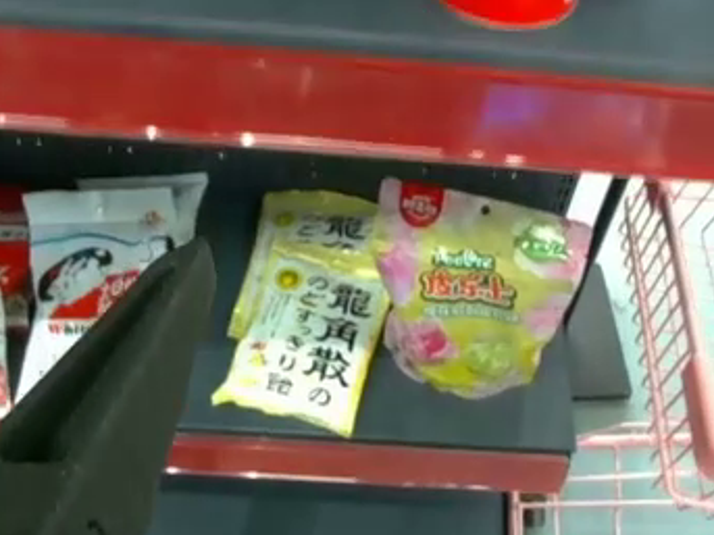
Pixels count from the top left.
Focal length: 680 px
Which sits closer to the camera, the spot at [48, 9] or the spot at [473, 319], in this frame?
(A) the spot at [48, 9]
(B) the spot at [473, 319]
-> (A)
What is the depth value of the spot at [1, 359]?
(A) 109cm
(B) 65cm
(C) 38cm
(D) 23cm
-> (B)
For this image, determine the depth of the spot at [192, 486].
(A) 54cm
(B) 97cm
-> (B)
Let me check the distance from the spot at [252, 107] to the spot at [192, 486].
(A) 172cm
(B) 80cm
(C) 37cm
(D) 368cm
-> (B)
